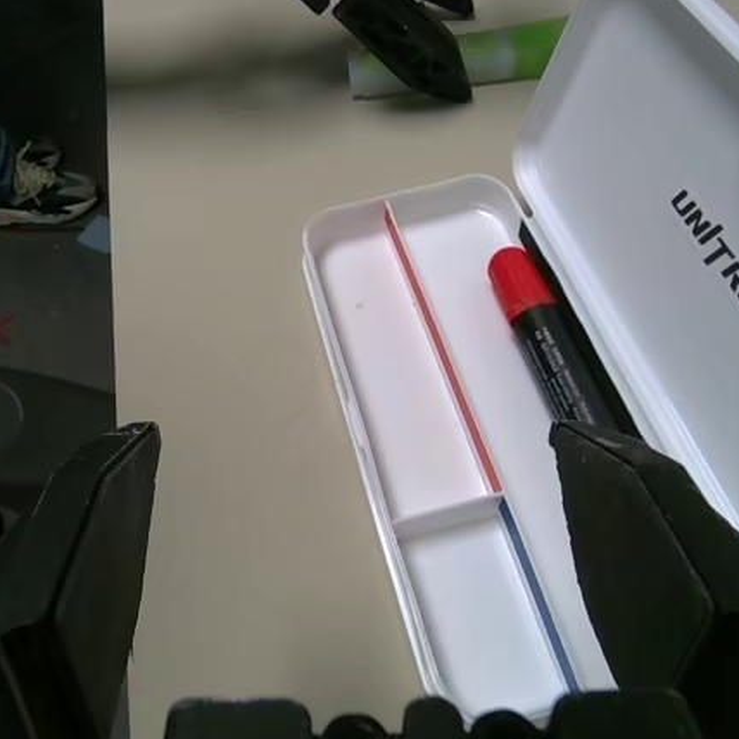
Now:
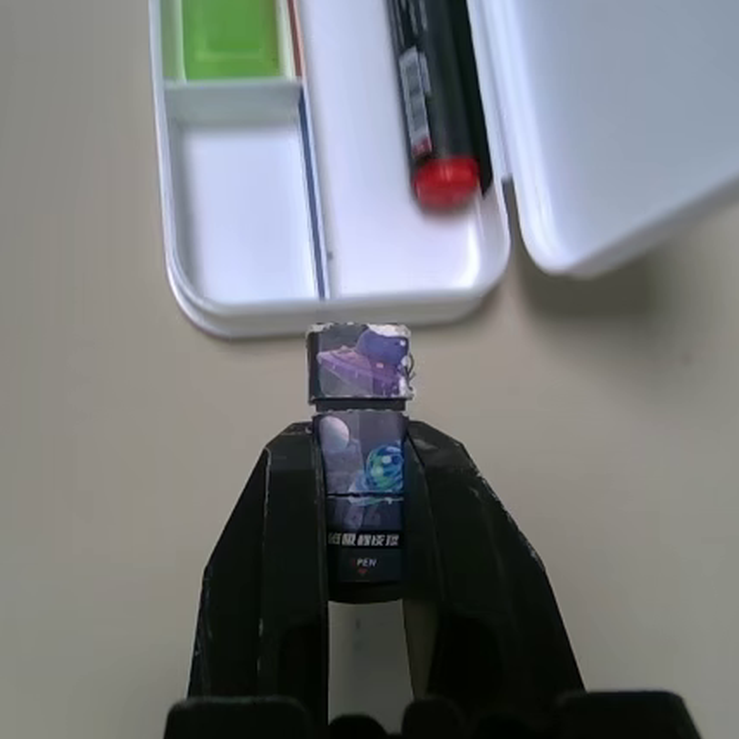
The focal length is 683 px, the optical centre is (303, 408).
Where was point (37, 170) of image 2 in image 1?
[290, 603]
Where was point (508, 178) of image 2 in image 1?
hidden
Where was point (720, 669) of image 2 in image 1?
out of view
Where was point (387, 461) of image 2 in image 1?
out of view
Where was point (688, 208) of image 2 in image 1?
out of view
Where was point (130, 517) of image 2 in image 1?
out of view
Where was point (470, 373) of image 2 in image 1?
out of view
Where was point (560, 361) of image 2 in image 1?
out of view
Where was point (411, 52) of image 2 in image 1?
hidden
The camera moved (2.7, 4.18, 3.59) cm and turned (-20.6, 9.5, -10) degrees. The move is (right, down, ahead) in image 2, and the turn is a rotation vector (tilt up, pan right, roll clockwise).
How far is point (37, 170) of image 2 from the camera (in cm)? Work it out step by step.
Match in image 1: (290, 603)
Lens distortion: small
With the camera's turn undone = (290, 603) rotated by (20.6, -9.5, 10) degrees = (165, 339)
Disparity in y = 339 - 170 = 169 px
Pixels from centre = 339 - 408 = -69 px
Depth = (focal length * move down - pixels from centre * move ahead) / disparity = (683 * 4.18 - (-69) * 3.59) / 169 = (2854.94 - (-247.71)) / 169 = 3102.65 / 169 = 18.4 cm
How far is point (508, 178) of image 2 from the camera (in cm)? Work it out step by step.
Match in image 1: hidden, so can't triangulate
Depth ~ 17.6 cm
